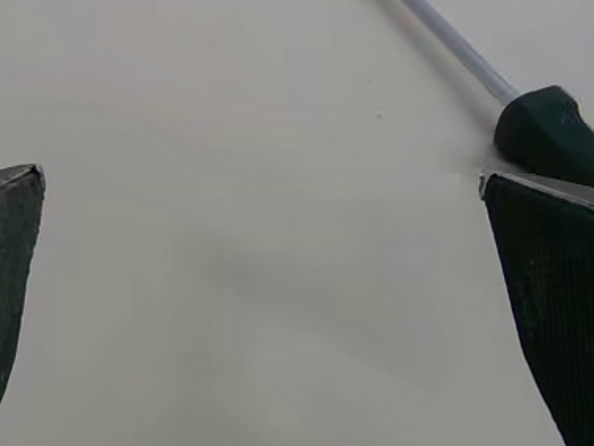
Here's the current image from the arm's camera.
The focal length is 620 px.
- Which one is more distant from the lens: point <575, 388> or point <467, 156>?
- Point <467, 156>.
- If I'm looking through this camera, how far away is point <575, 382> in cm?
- 8 cm.
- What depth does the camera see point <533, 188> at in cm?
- 9 cm.
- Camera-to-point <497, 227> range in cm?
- 10 cm.
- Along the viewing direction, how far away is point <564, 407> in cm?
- 8 cm.
